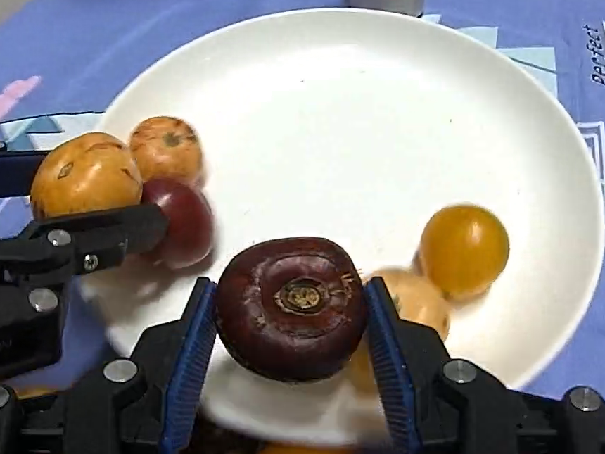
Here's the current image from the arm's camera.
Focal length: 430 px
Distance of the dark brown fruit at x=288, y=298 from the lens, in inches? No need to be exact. 4 in
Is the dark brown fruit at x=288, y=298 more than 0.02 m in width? Yes
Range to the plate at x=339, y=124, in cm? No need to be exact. 25 cm
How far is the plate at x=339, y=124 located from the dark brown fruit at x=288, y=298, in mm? 155 mm
